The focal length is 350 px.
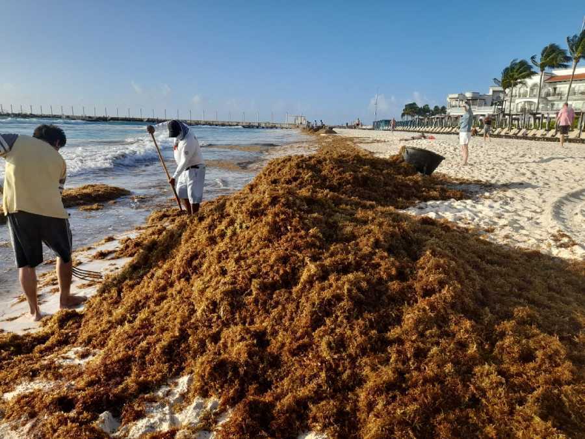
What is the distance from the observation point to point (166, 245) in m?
3.81

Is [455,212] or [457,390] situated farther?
[455,212]

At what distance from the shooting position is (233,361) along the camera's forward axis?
2.41 meters

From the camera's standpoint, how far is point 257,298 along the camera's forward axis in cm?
280

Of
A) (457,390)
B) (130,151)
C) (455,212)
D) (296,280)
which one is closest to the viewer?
(457,390)

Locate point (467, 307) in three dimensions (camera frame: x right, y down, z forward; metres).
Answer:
(1.32, 0.67, 2.65)

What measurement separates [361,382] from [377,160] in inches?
277

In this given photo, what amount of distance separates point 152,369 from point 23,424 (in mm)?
752

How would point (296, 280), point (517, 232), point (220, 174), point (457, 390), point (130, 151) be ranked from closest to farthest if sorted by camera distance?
point (457, 390)
point (296, 280)
point (517, 232)
point (220, 174)
point (130, 151)

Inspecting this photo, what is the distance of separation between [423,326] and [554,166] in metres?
11.2

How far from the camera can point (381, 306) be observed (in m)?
2.63

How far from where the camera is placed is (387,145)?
22734 millimetres

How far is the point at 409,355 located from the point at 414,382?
18 centimetres

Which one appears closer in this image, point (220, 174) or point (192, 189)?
point (192, 189)

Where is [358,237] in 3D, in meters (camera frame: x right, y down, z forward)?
(0.62, 0.17, 3.28)

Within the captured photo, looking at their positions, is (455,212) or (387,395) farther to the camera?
(455,212)

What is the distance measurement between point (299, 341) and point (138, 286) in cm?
182

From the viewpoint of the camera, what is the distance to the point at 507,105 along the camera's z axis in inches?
2240

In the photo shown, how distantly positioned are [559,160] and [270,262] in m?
12.9

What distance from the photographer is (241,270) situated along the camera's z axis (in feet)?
9.86

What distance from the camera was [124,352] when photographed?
102 inches

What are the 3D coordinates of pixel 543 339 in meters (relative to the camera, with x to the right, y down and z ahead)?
(1.74, 0.84, 2.43)

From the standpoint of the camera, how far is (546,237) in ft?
16.9
